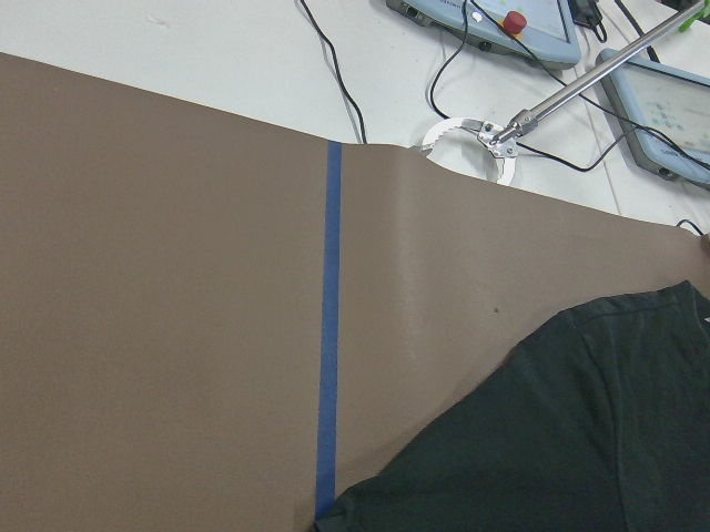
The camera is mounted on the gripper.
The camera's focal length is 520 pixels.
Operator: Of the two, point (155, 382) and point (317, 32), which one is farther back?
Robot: point (317, 32)
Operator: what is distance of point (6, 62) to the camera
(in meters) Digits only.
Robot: 0.307
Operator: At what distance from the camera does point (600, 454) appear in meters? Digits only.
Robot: 0.326
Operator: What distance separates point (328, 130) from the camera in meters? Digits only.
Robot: 0.529
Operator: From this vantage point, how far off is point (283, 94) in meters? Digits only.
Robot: 0.530
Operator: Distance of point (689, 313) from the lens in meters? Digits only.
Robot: 0.412
